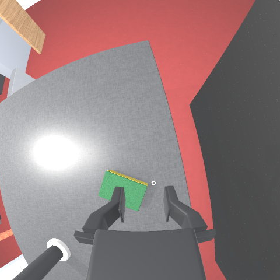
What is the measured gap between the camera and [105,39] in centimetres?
143.0

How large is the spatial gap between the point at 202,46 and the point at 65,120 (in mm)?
1650

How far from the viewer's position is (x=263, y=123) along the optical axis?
389 mm

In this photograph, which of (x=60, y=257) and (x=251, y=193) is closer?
(x=60, y=257)

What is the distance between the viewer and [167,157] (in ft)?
1.167

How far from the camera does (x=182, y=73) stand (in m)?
1.291

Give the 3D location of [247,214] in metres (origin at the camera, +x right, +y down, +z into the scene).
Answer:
(0.558, 0.395, 0.542)

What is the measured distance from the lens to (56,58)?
4.843 feet

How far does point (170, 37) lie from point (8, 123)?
1699mm

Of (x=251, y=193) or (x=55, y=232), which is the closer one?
(x=55, y=232)

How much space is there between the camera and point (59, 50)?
1.491 metres

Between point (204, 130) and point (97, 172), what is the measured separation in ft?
2.977

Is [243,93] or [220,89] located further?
[220,89]

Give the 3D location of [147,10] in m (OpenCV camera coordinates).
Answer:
(0.084, -1.773, 1.443)

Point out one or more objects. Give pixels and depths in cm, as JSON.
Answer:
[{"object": "sponge", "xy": [130, 185], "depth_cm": 32.1}]

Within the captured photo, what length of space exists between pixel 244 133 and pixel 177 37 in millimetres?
1408

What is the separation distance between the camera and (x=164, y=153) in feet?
1.173

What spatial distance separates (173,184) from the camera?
0.347 meters
